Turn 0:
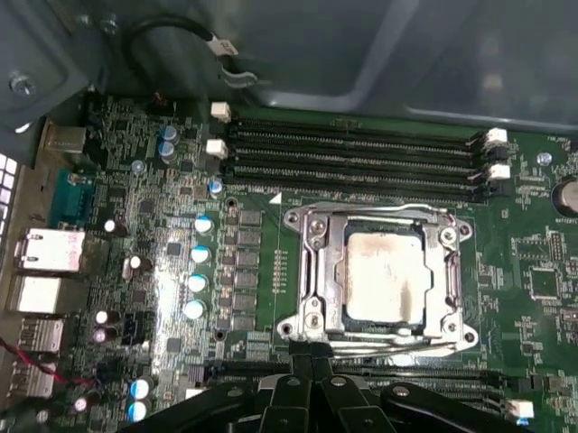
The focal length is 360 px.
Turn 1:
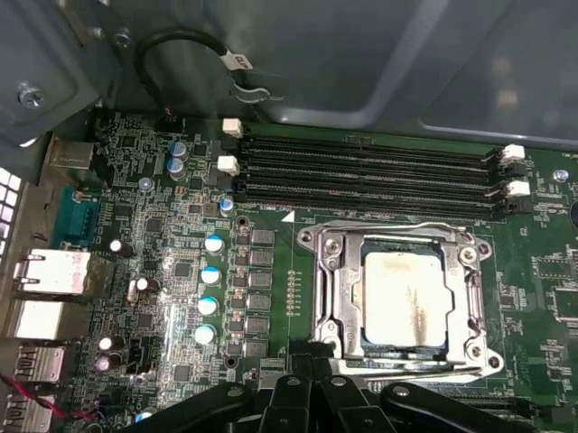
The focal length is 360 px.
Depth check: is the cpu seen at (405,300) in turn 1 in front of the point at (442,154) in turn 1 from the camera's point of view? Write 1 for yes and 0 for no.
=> 1
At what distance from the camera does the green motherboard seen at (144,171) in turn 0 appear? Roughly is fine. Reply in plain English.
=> Close to 188 mm.
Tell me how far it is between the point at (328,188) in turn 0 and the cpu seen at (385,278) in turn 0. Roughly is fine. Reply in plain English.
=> ~56 mm
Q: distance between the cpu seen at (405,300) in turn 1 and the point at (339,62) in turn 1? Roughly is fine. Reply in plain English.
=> The distance is about 114 mm.
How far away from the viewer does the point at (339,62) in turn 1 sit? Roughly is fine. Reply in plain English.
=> The depth is 157 mm.
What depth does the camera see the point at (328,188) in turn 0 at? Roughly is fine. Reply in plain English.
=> I'd estimate 194 mm.
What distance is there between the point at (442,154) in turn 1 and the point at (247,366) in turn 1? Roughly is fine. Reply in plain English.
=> Somewhere around 150 mm.
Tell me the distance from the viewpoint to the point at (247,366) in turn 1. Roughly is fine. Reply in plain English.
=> Approximately 164 mm.
